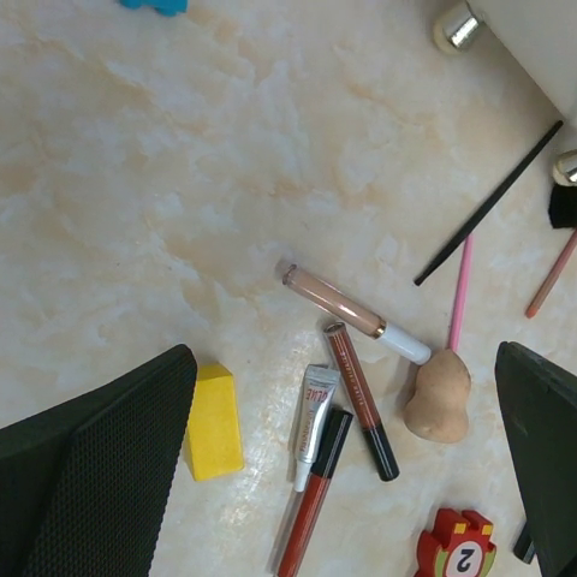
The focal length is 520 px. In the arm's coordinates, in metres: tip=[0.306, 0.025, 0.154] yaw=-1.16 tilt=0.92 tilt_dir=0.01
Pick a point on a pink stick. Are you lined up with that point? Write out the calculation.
Pink stick: at (465, 255)
Where the gripper would land if lowered straight down: (222, 314)
Offset right in the picture ~ 0.158 m
Offset up in the picture ~ 0.033 m
Picture right, in the arm's axes = (cos(yaw), sin(yaw)) = (cos(-1.16), sin(-1.16)) = (0.399, -0.917)
Picture up, in the arm's axes = (-sin(yaw), cos(yaw)) = (0.917, 0.399)
Move = offset right * picture right + offset up * picture up = 0.158 * (0.399, -0.917) + 0.033 * (0.917, 0.399) = (0.093, -0.132) m
Goal = tip + move = (0.306, 0.025) + (0.093, -0.132) = (0.399, -0.107) m
Distance to move = sqrt(0.093**2 + (-0.132)**2) = 0.161 m
Lined up (within 0.02 m)? 0.161 >= 0.02, so no
